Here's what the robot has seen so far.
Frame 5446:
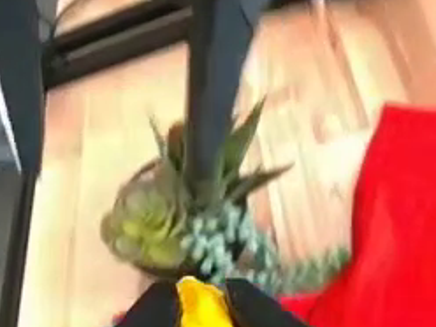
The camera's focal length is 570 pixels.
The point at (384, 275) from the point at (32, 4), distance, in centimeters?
31.7 centimetres.
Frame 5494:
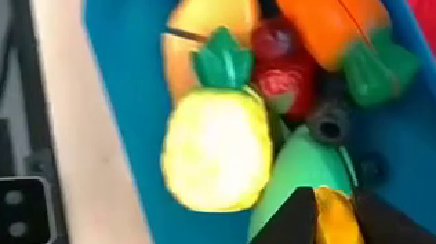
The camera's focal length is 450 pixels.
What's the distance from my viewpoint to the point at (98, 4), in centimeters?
21.4 centimetres.
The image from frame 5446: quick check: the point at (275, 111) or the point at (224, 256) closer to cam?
The point at (224, 256).
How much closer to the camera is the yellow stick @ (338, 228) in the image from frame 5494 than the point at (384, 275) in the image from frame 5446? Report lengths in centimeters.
30.1 centimetres.
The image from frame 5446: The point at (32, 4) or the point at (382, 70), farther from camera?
The point at (382, 70).
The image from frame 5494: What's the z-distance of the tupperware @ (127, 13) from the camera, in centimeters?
22.3 centimetres.
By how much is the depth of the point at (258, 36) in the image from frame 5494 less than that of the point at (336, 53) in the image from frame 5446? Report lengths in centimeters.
34.0 centimetres.
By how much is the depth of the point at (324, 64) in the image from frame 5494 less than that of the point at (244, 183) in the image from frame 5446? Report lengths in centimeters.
19.6 centimetres.
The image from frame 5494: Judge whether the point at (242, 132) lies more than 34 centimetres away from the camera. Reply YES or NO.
NO.
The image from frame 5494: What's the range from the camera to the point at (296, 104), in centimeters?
19.8 centimetres.
